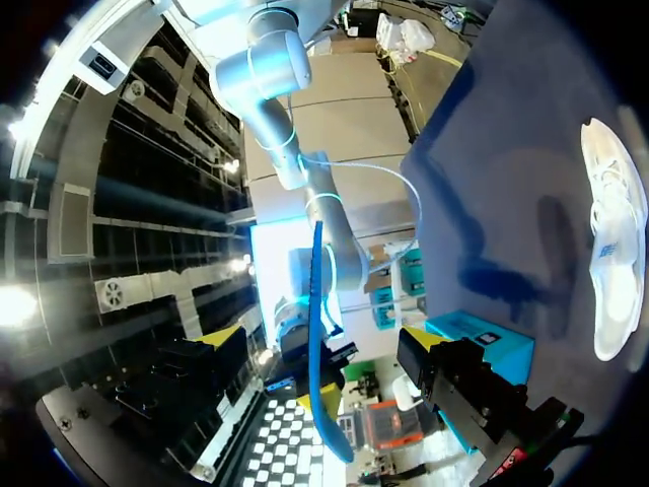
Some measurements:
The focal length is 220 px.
> At what distance from the camera does point 299,424 appear (meters)? Digits only.
4.83
> Nearer to camera: point 336,138, or point 219,169?
point 336,138
> Distance of point 304,108 from the lens (meters)? Digits only.
2.02
> Guess how far point 452,169 is from the lens. [meters] Digits only.
0.52
> Which sits closer to the camera, point 472,230 or point 259,117, in this frame?
point 259,117
> Give me the direct distance from point 452,169 to point 299,424. [meters] Digits only.
7.09
